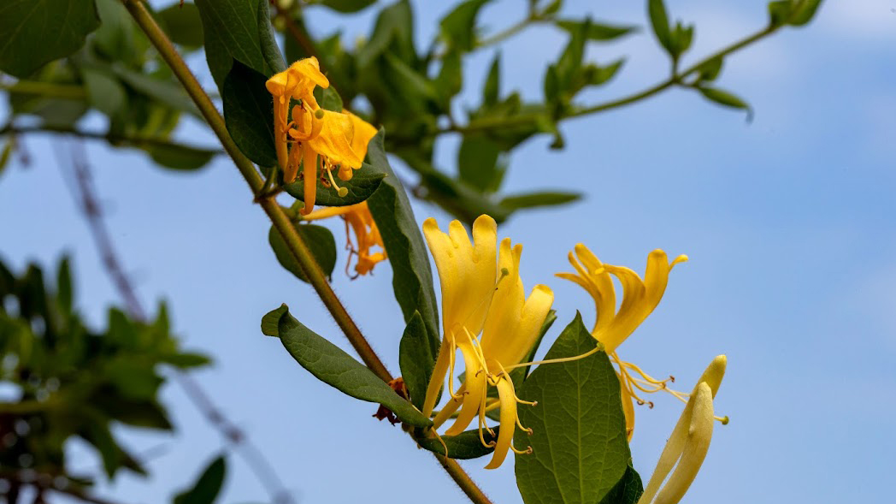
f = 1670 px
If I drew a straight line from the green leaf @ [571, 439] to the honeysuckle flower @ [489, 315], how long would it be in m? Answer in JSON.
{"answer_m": 0.028}
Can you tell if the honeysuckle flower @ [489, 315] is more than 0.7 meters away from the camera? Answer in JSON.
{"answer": false}
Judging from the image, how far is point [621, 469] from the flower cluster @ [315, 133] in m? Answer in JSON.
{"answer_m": 0.085}
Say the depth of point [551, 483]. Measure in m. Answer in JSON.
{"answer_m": 0.317}
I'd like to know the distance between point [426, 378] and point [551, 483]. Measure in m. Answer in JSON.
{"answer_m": 0.032}
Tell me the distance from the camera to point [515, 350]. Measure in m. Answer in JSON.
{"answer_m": 0.312}
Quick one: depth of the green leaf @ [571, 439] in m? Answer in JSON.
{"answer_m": 0.312}
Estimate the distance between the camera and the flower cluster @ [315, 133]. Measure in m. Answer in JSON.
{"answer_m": 0.309}
